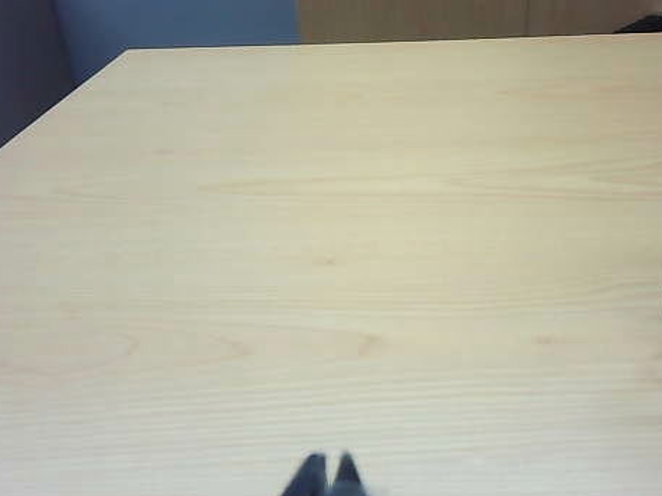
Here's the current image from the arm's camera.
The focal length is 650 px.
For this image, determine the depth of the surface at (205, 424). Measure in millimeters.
318

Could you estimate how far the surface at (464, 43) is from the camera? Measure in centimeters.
82

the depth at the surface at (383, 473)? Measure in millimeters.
283

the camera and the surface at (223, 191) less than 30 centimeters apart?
no

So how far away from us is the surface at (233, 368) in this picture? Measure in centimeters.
35

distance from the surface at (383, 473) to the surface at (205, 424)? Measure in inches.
4

